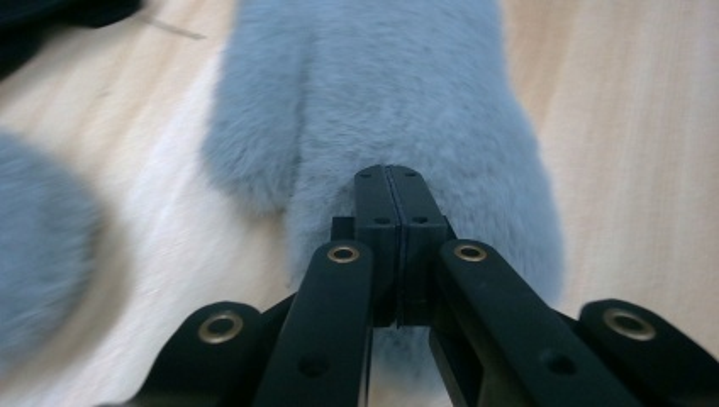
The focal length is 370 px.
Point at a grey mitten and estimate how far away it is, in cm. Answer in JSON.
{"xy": [363, 85], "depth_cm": 12.2}
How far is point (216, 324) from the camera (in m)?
0.061
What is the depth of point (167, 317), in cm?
10.8
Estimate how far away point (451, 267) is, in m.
0.070
